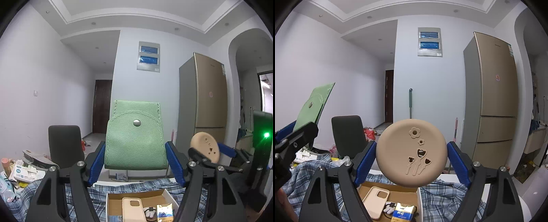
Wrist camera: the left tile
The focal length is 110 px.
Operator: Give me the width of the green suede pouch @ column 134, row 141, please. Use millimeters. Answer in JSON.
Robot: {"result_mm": 69}
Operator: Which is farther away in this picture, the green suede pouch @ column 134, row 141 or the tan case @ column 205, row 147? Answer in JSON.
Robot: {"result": "tan case"}
